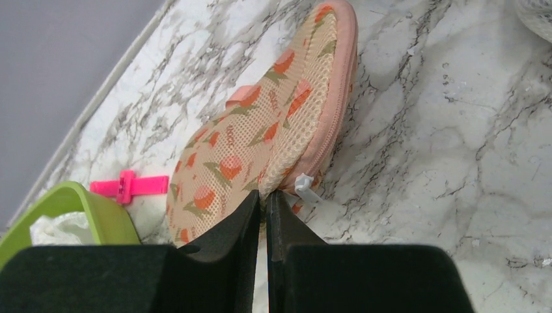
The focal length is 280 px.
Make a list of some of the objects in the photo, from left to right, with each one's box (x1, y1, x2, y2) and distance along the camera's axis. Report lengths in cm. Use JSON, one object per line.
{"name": "green plastic bin", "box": [0, 181, 140, 269], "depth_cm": 35.8}
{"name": "white plastic bag", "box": [30, 212, 95, 246], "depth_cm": 37.2}
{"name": "pink plastic clip", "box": [90, 170, 169, 204], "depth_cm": 42.0}

